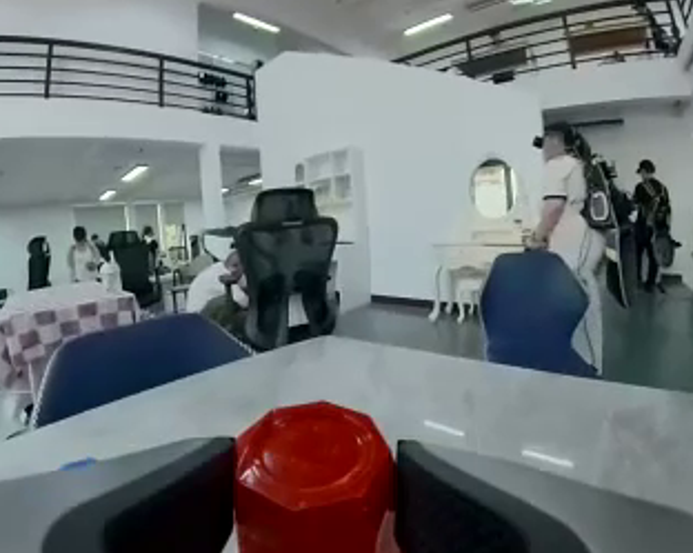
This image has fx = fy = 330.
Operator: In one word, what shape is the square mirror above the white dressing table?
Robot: Oval
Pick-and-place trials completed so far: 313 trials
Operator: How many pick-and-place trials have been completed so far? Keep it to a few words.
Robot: 313 trials
Operator: How far does the camera sit from the spot located at 320,527 in m? Format: JSON
Robot: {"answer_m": 0.07}
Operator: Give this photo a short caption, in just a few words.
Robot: Gripper holding a red object indoors
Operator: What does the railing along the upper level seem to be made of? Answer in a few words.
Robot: Dark painted metal
